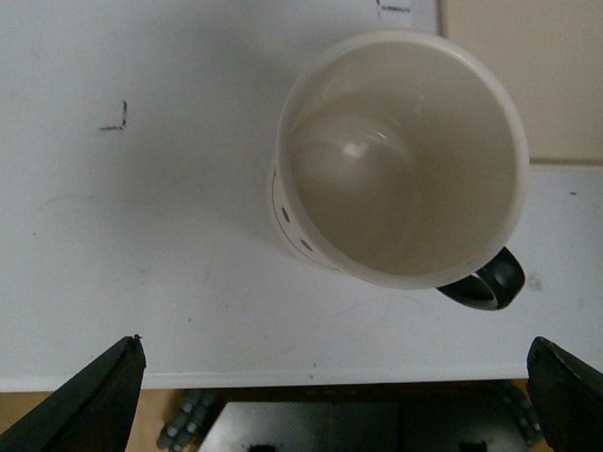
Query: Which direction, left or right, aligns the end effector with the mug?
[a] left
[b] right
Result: b
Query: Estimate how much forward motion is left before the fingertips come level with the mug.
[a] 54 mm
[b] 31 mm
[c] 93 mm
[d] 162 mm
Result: d
